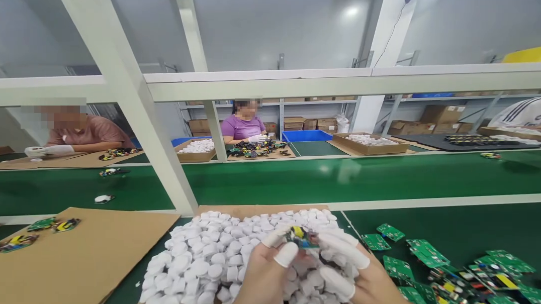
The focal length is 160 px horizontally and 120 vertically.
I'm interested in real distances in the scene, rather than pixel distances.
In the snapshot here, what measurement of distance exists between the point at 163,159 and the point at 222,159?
0.501m

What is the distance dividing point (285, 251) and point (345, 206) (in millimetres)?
319

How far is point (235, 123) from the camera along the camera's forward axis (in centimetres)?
131.5

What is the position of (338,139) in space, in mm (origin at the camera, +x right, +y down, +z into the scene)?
(474, -117, 1124)

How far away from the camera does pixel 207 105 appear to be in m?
0.695

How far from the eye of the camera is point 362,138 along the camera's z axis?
1.179m

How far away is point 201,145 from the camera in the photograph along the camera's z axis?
1.060 m

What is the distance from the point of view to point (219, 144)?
2.558 feet

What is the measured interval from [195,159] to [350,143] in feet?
3.046

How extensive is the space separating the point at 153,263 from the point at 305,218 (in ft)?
1.031

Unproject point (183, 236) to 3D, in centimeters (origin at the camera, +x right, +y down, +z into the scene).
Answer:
(-16.6, 21.4, 28.3)

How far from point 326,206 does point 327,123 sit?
3445 mm

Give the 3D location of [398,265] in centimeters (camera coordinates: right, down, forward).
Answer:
(23.6, 27.6, 27.6)

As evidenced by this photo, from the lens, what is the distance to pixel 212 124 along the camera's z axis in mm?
726

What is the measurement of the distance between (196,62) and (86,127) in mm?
1218

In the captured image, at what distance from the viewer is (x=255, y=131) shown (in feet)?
4.609

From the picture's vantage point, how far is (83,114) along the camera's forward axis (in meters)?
1.088

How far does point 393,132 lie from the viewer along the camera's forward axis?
11.889 feet
